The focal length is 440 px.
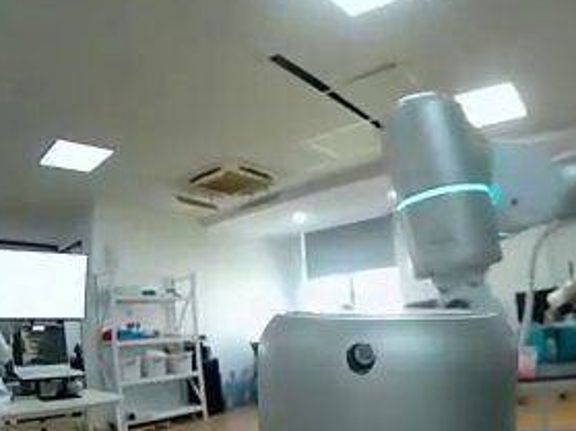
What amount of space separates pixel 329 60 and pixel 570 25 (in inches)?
60.57

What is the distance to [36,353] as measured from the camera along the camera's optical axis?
78.73 inches

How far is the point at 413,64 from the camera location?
107.44 inches

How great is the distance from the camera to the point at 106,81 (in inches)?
107.49

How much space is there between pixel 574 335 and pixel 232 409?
465.3cm

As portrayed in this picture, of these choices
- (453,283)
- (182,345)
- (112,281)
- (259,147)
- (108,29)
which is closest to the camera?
(453,283)

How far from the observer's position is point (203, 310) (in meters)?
5.510

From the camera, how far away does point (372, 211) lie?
5529 millimetres

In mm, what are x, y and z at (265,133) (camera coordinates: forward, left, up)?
(3706, 211, 703)

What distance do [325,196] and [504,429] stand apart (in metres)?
4.967

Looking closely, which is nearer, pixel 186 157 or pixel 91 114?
pixel 91 114

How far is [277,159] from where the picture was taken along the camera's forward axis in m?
4.294

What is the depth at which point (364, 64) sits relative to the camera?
9.054ft

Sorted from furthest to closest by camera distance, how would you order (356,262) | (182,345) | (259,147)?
(356,262), (182,345), (259,147)

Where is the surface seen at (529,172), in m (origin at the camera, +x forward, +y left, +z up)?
(0.430, -0.262, 0.056)

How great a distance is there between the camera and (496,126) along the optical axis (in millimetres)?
3518

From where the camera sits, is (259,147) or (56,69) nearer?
(56,69)

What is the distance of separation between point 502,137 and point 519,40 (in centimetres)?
152.6

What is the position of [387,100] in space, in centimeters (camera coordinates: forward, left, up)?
(320.3, -71.6, 89.5)

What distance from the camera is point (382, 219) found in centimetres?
551.2

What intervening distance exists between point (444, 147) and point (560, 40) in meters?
2.622

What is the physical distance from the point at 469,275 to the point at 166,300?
5038 millimetres

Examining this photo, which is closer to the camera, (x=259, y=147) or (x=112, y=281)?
(x=259, y=147)
